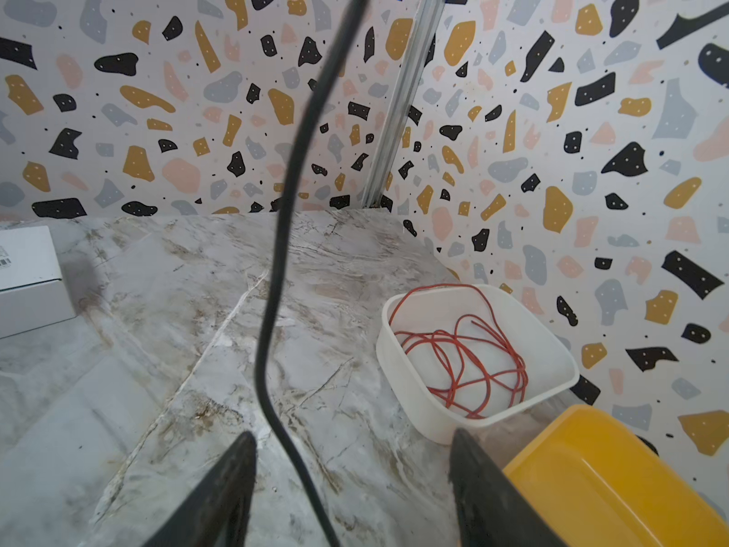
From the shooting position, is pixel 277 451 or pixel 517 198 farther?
pixel 517 198

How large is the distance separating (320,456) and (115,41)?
1.751 feet

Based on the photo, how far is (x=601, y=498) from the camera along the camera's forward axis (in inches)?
13.24

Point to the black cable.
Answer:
(277,265)

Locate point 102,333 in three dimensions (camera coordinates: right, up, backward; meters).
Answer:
(-0.267, -0.057, -0.304)

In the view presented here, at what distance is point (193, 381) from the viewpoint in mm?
298

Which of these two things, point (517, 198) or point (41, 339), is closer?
point (41, 339)

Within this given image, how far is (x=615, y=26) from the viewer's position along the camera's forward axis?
0.38 meters

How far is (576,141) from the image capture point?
43.1 centimetres

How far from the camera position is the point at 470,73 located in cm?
53.4

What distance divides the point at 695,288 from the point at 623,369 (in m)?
0.12

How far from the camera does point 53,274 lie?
0.28m

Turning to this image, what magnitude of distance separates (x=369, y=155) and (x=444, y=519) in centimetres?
62.4

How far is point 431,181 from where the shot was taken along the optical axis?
0.63 meters

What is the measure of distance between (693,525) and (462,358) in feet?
0.78

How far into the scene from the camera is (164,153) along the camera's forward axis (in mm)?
485

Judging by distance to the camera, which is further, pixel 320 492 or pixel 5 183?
pixel 5 183

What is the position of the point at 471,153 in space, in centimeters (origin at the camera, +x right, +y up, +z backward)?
(18.9, 20.0, -55.6)
